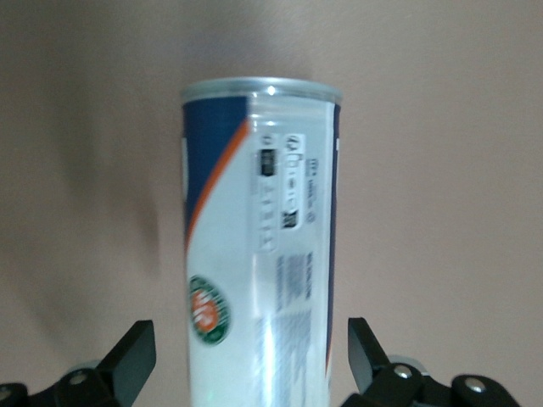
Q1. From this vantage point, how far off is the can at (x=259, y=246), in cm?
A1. 12.6 cm

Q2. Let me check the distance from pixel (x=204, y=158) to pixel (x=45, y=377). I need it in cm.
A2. 18.1 cm

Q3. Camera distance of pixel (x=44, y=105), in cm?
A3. 18.0 cm

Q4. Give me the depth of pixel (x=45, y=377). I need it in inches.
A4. 7.8 in

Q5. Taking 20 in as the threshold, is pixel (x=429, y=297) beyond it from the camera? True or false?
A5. False

